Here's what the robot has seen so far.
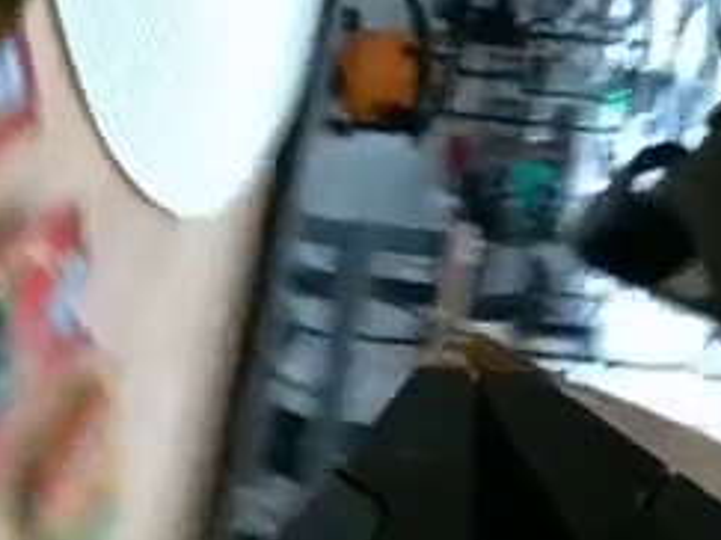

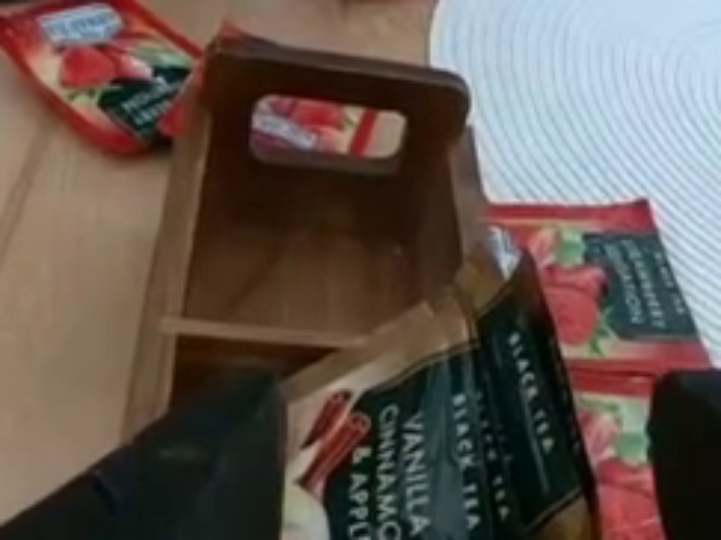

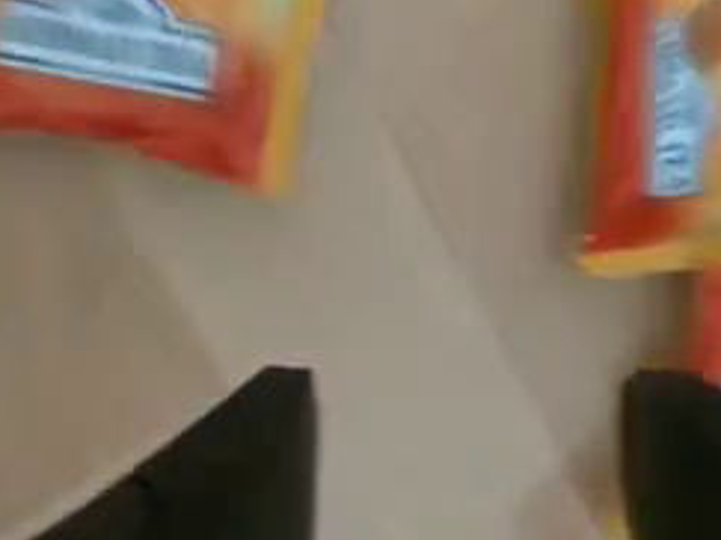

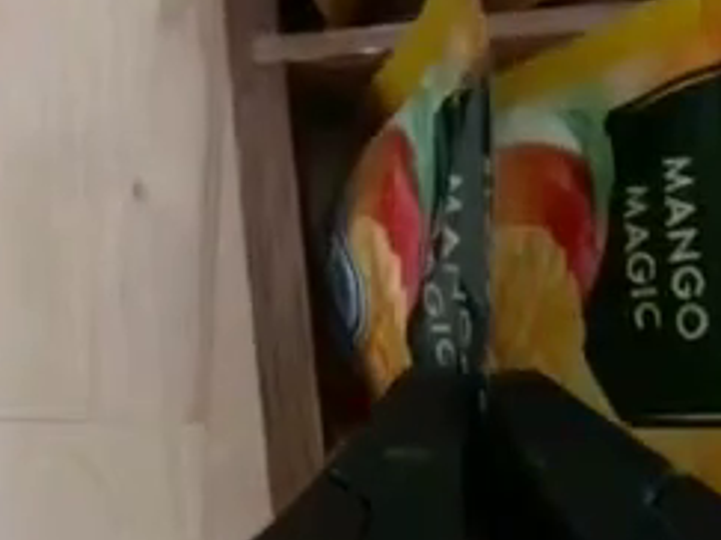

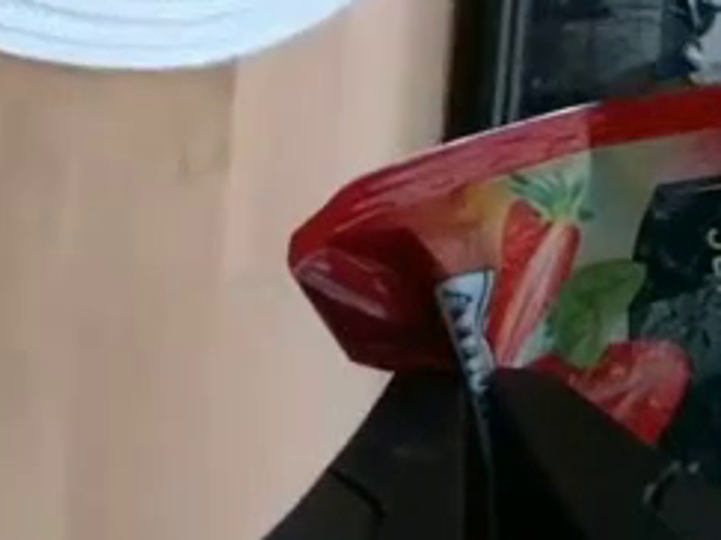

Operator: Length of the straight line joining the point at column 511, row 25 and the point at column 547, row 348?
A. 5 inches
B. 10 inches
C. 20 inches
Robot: B. 10 inches
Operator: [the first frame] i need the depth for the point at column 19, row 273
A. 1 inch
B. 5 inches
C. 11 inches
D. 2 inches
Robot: C. 11 inches
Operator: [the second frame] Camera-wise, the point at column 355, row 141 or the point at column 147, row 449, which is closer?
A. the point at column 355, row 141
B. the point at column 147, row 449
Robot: B. the point at column 147, row 449
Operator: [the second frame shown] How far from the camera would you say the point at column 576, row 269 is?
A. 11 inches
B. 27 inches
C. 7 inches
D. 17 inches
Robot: A. 11 inches
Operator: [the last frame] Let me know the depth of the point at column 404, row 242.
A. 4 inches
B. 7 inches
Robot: A. 4 inches
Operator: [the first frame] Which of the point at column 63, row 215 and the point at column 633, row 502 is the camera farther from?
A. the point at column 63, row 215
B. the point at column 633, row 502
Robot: A. the point at column 63, row 215
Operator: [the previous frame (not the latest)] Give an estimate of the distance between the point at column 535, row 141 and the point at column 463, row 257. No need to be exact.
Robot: 1 inch
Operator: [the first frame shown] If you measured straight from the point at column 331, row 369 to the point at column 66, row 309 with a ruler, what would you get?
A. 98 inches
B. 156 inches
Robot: A. 98 inches
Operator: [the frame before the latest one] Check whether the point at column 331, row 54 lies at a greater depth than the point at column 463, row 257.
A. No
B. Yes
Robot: B. Yes
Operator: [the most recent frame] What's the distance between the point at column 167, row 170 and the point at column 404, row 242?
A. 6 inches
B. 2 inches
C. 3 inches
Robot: A. 6 inches
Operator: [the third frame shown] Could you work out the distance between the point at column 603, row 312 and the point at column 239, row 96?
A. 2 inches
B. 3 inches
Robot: B. 3 inches
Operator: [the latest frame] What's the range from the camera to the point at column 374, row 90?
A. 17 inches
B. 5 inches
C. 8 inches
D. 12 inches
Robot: D. 12 inches
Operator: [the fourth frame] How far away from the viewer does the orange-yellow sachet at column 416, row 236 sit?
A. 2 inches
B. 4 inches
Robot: B. 4 inches
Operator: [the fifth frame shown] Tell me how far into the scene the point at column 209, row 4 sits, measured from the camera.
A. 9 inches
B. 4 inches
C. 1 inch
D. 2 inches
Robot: A. 9 inches
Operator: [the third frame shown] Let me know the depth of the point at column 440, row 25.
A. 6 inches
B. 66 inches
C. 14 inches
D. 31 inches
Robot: A. 6 inches
